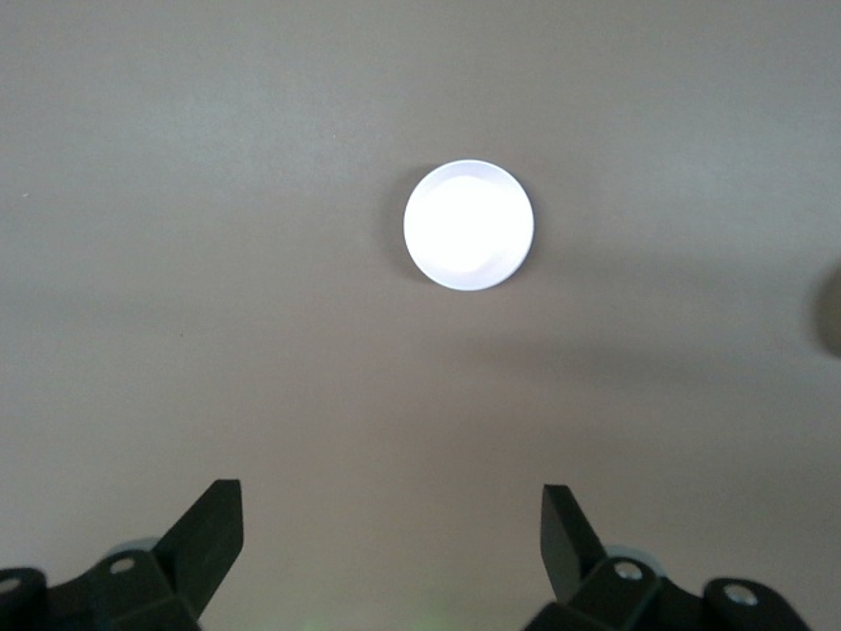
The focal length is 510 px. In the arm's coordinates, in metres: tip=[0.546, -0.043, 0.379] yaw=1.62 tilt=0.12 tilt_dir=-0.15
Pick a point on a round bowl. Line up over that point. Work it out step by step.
Round bowl: pixel (469, 226)
Where the gripper would land: (423, 306)
Offset right in the image ≈ 0.048 m
Offset up in the image ≈ 0.083 m
Image right, in the arm's axes = (cos(yaw), sin(yaw)) = (cos(1.62), sin(1.62)) = (-0.049, 0.999)
Image up, in the arm's axes = (-sin(yaw), cos(yaw)) = (-0.999, -0.049)
Move = offset right * image right + offset up * image up = 0.048 * (-0.049, 0.999) + 0.083 * (-0.999, -0.049) = (-0.085, 0.044) m
Goal = tip + move = (0.546, -0.043) + (-0.085, 0.044) = (0.461, 0.001) m
Distance to move = sqrt((-0.085)^2 + 0.044^2) = 0.096 m
Lined up to begin with (within 0.02 m)? 0.096 >= 0.02, so no
